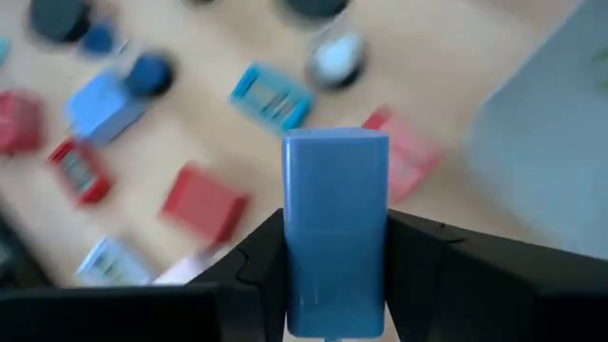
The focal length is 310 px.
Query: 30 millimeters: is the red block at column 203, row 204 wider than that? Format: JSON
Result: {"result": true}
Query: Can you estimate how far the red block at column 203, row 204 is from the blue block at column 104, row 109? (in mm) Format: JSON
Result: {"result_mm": 134}
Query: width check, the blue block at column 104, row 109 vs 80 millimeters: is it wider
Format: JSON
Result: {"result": false}
